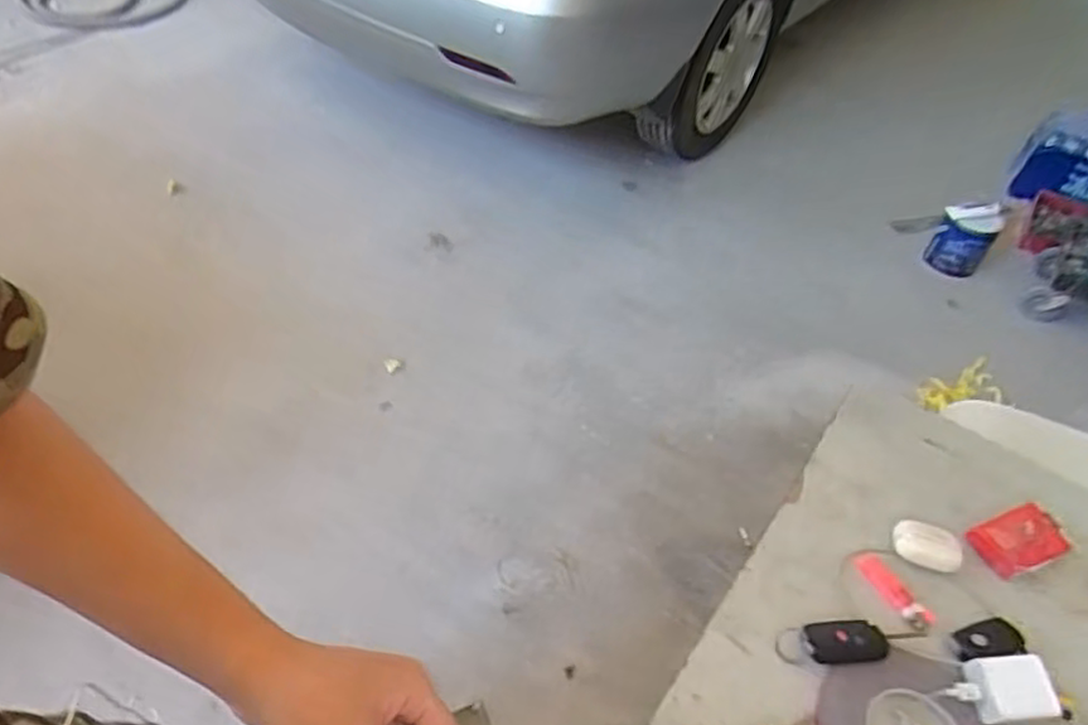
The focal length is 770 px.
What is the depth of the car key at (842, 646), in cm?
67.0
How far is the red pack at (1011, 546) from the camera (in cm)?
75.2
